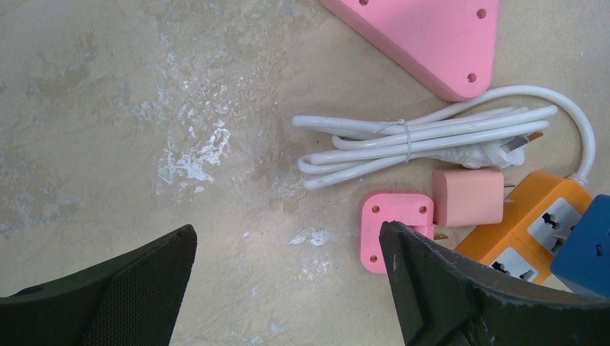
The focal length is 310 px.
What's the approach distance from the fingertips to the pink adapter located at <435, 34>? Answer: 11.9 cm.
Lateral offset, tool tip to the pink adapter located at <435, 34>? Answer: Right 9.0 cm.
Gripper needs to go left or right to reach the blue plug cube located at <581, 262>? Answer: Right.
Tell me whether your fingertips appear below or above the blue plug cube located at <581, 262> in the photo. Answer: Above.
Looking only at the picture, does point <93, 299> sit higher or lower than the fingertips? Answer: Lower.
